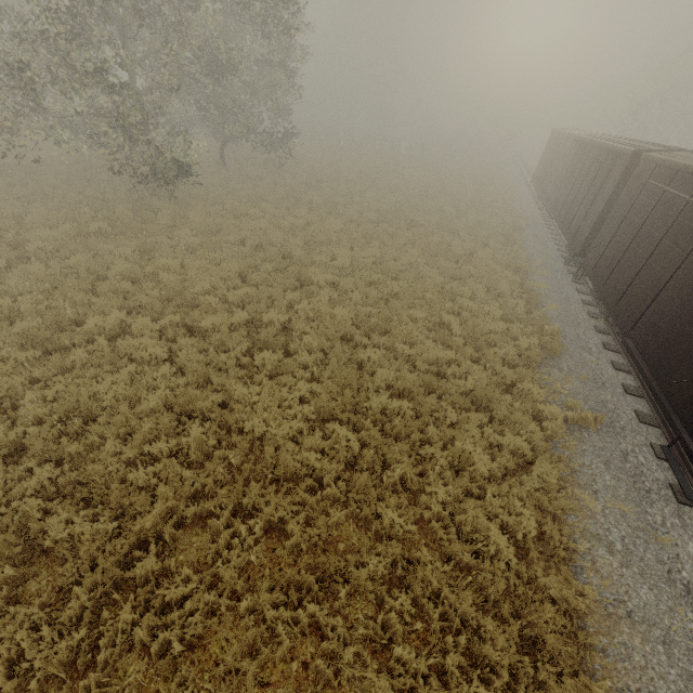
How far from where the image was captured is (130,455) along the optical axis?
5.99 m

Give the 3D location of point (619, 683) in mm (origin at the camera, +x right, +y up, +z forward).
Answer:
(3412, -4209, 4324)

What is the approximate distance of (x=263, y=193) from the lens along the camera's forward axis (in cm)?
1967

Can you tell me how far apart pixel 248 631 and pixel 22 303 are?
9.17 m

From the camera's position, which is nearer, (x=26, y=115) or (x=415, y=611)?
(x=415, y=611)

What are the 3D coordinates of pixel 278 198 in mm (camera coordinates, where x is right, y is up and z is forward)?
(-3836, 8378, 19641)

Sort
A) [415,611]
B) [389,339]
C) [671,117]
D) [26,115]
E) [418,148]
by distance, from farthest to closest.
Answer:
[418,148] → [671,117] → [26,115] → [389,339] → [415,611]

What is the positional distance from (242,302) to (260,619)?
26.3 ft

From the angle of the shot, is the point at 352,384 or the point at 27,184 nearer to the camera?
the point at 352,384

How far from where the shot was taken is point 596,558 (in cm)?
553

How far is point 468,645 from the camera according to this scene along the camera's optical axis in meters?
4.49

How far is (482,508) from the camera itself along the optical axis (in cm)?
586

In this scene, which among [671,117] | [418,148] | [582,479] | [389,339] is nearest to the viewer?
[582,479]

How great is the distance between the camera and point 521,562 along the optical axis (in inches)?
220

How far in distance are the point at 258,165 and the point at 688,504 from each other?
28123 mm

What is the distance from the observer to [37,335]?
7598mm

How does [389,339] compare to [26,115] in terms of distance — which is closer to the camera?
[389,339]

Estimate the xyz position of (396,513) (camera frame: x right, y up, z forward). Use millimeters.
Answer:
(762, -2533, 5246)

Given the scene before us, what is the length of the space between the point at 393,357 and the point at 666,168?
8.76 metres

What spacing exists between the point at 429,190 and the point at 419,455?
23935 mm

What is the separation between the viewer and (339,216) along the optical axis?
59.7ft

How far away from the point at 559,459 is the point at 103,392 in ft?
30.7
